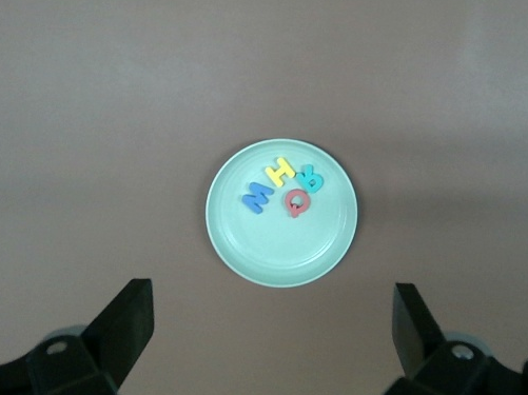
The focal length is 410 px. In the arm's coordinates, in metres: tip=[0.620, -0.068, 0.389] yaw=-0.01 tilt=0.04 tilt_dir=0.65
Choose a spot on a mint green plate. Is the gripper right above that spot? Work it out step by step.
Mint green plate: at (273, 249)
Where the gripper would land: (283, 176)
Offset right in the picture ≈ -0.016 m
Offset up in the picture ≈ -0.100 m
Picture right, in the arm's axes = (cos(yaw), sin(yaw)) = (cos(-0.01), sin(-0.01)) = (1.000, -0.010)
Picture up, in the arm's axes = (-sin(yaw), cos(yaw)) = (0.010, 1.000)
Move = offset right × picture right + offset up × picture up = -0.016 × (1.000, -0.010) + (-0.100) × (0.010, 1.000) = (-0.017, -0.100) m
Target = tip + move = (0.620, -0.068) + (-0.017, -0.100) = (0.603, -0.168) m
Length of the move = √((-0.017)² + (-0.100)²) = 0.101 m
Lined up (within 0.02 m)? 0.101 ≥ 0.02, so no
